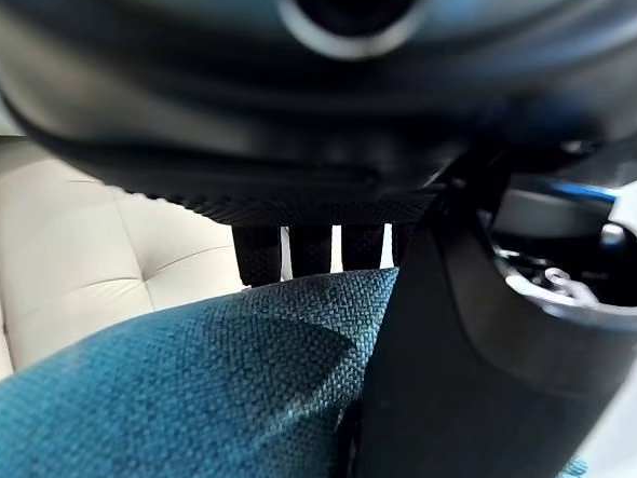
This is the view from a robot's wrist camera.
**depth from camera for point x=160, y=189
Give it in cm.**
6.7

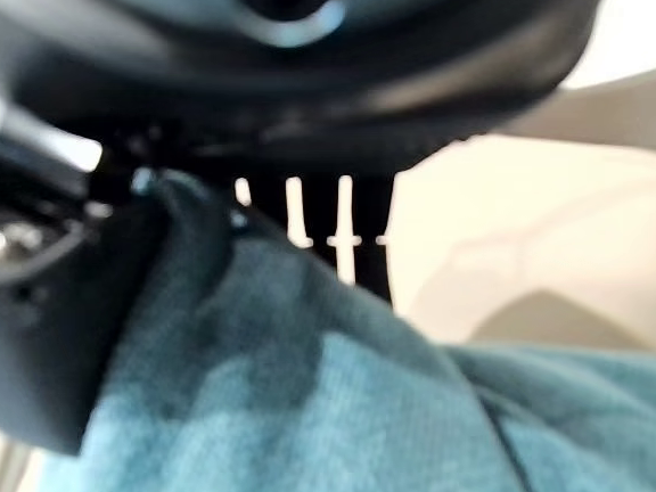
**depth from camera for point x=648, y=464
Give it in cm.**
6.6

